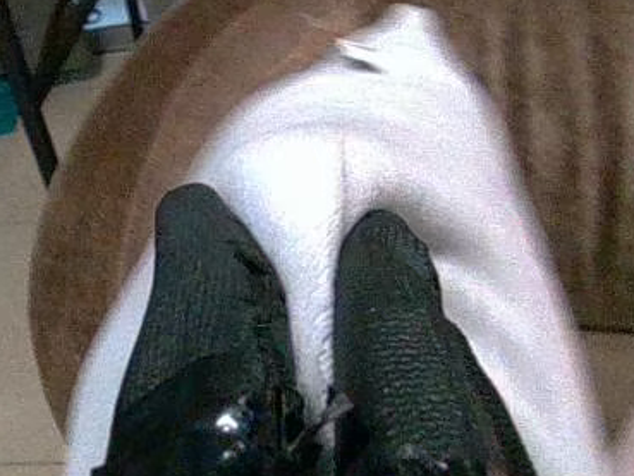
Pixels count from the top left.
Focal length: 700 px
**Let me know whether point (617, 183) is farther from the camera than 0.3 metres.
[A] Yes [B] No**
A

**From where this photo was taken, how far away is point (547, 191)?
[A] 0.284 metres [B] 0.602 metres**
B

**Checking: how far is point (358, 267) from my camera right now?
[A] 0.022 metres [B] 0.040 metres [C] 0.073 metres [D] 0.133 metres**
C

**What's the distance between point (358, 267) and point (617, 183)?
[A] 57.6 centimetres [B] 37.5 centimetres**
A

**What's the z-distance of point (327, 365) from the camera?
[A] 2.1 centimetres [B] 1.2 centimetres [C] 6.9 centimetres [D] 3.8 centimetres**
C

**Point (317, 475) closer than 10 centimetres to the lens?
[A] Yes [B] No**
A

